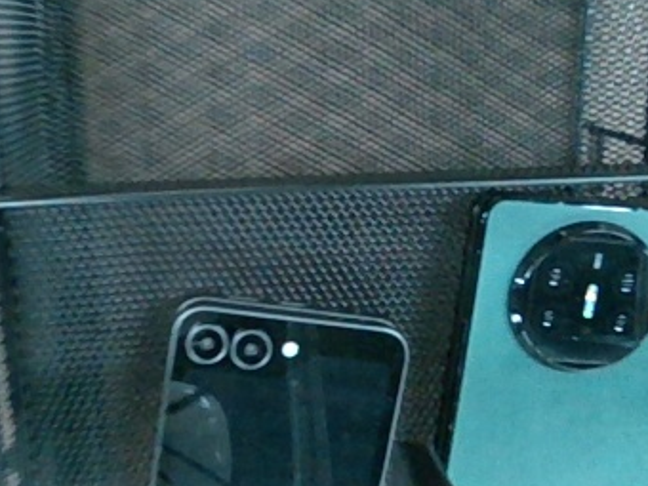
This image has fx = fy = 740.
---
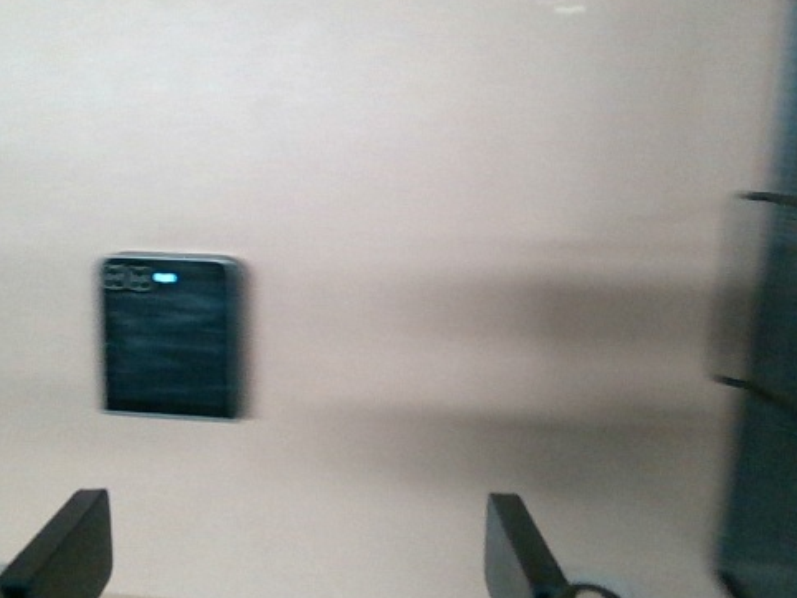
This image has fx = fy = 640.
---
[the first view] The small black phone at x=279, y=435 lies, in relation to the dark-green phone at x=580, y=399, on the left side of it in the image.
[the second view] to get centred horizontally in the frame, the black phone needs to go right.
